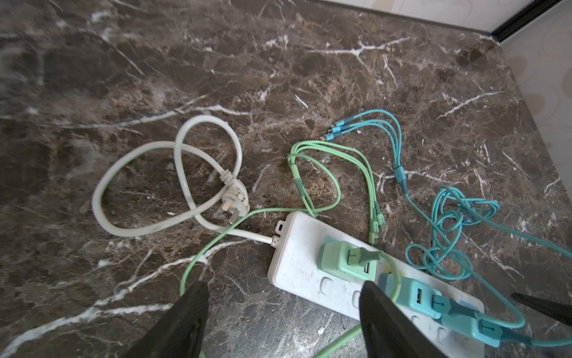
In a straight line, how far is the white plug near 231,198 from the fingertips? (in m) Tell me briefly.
Estimated at 0.137 meters.
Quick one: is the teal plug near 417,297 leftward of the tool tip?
No.
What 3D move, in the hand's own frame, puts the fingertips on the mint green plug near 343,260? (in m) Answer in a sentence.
It's 0.056 meters right, 0.059 meters down and 0.071 meters forward in the gripper's frame.
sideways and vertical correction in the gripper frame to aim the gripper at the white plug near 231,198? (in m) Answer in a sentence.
The in-plane displacement from the gripper axis to the white plug near 231,198 amounts to 0.056 meters left and 0.028 meters down.
